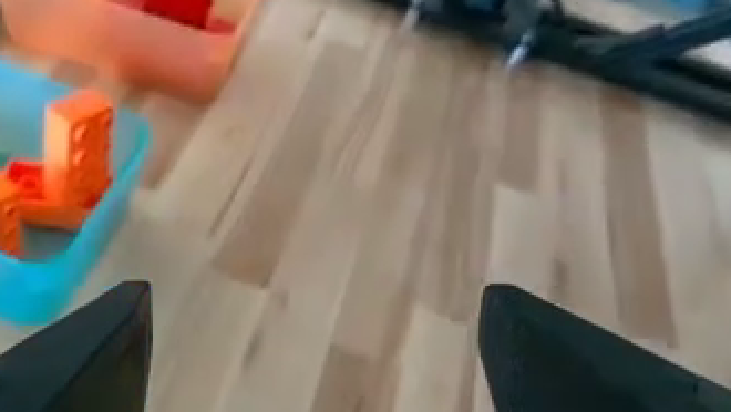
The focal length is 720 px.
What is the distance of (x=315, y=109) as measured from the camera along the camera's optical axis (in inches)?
22.33

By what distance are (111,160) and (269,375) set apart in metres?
0.153

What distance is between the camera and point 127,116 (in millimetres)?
406

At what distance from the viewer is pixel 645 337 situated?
50.2cm

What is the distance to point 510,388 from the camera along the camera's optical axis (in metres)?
0.100

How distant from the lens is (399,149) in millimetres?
562

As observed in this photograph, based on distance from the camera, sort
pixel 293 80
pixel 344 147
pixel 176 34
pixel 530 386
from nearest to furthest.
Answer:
1. pixel 530 386
2. pixel 176 34
3. pixel 344 147
4. pixel 293 80

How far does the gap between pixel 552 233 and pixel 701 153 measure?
22.1 centimetres

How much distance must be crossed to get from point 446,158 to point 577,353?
490mm

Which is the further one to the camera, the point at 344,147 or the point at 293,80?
the point at 293,80

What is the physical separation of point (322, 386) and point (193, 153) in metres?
0.190

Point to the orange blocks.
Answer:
(5,189)

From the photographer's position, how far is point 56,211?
15.52 inches

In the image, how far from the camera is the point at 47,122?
1.178 ft

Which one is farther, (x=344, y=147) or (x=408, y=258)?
(x=344, y=147)

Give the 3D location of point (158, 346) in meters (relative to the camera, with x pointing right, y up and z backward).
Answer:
(-0.114, -0.077, -0.383)

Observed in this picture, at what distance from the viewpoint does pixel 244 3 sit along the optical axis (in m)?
0.589

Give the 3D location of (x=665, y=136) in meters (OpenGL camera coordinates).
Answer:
(0.267, 0.063, -0.689)
